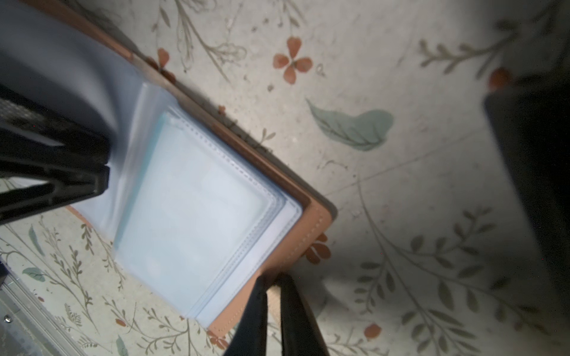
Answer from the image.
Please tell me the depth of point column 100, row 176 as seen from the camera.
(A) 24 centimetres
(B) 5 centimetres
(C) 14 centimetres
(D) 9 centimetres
(D) 9 centimetres
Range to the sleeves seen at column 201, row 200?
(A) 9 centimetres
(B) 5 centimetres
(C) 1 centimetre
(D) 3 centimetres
(A) 9 centimetres
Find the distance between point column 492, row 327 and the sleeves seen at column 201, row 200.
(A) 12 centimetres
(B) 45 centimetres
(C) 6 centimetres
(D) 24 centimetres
(A) 12 centimetres
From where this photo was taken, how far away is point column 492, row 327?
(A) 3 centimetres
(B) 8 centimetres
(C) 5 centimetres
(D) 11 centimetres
(B) 8 centimetres
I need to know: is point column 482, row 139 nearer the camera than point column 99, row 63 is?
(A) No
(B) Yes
(B) Yes
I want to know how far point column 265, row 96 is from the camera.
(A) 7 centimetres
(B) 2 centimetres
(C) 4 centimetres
(A) 7 centimetres
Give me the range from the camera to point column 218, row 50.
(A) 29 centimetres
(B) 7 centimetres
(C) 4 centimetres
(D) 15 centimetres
(B) 7 centimetres
